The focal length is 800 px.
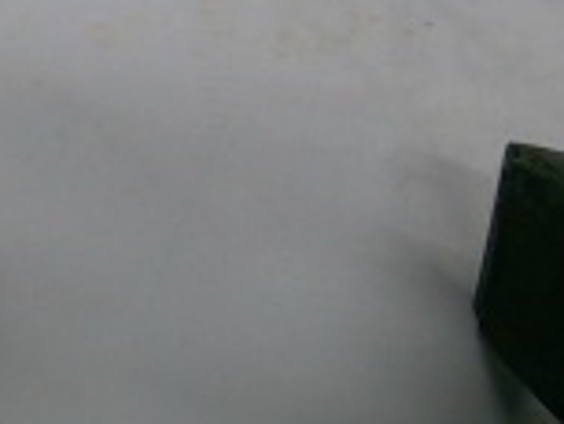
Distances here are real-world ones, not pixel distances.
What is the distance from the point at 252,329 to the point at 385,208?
0.099ft

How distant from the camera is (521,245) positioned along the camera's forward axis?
4.06 inches

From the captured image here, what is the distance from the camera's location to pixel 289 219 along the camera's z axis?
5.02 inches

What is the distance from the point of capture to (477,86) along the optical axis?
0.470ft

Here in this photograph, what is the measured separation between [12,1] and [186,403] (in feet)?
0.239

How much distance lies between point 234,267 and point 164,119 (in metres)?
0.027

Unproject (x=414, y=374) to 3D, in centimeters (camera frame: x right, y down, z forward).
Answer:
(1.8, 2.3, 12.4)

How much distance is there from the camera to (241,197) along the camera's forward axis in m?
0.127

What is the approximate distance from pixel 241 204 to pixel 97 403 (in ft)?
0.124

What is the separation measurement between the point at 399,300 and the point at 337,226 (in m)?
0.014

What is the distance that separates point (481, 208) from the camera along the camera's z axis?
13.6cm

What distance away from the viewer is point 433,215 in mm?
135

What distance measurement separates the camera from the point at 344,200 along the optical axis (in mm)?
131

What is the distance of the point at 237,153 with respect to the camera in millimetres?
128

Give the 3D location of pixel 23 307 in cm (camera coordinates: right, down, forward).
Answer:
(-3.7, 1.4, 11.2)

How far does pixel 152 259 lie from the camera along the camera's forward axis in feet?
0.391

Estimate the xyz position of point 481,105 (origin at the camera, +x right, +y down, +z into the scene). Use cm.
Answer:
(3.2, -1.8, 14.2)

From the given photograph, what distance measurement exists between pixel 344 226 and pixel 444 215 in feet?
0.053
